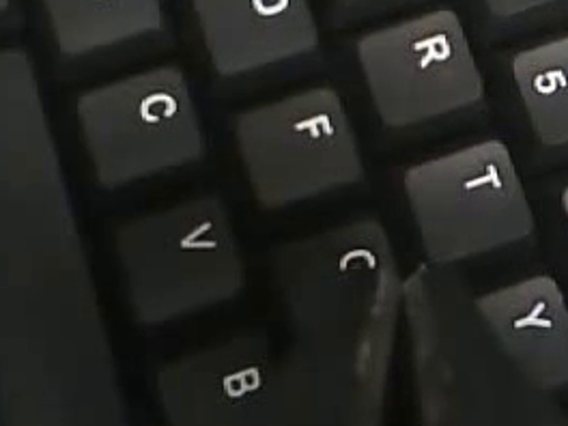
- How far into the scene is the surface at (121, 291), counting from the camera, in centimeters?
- Depth: 14.2 centimeters.
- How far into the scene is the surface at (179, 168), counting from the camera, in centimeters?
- Depth: 14.3 centimeters.
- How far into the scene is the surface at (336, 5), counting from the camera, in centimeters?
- Depth: 14.3 centimeters.
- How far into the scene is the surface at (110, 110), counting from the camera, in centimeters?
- Depth: 14.4 centimeters.
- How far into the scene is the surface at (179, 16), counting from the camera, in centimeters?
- Depth: 14.7 centimeters.
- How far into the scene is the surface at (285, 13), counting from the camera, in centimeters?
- Depth: 14.4 centimeters.
